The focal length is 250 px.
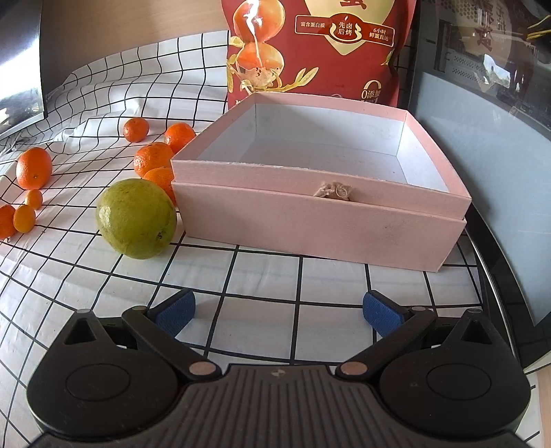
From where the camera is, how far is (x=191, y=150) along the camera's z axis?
0.175m

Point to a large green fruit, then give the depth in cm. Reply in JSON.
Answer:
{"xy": [136, 219], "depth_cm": 14.7}

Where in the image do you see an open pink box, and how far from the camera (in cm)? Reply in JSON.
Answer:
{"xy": [320, 214], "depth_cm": 15.6}

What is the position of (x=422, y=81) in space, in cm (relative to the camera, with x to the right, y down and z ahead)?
(19.3, -20.2, 26.0)

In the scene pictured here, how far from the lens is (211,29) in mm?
329

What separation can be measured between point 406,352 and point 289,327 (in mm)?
88

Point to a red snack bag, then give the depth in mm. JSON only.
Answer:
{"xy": [317, 48], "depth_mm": 247}

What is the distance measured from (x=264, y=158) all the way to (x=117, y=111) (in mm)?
323

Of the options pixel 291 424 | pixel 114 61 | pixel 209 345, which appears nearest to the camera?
pixel 291 424

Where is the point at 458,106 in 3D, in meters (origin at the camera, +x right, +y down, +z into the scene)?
(0.178, -0.124, 0.184)

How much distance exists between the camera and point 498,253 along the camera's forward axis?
0.128 metres

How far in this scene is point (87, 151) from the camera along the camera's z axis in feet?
1.185

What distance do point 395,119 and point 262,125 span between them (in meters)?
0.171

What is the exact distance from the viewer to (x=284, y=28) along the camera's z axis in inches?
9.54

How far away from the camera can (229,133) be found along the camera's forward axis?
9.42 inches

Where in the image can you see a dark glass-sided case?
[489, 103]

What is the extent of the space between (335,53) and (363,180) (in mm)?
213

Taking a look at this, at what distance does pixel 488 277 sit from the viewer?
13.3 cm

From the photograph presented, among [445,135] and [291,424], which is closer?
[291,424]

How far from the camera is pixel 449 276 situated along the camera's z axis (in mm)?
168

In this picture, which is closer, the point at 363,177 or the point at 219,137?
the point at 363,177
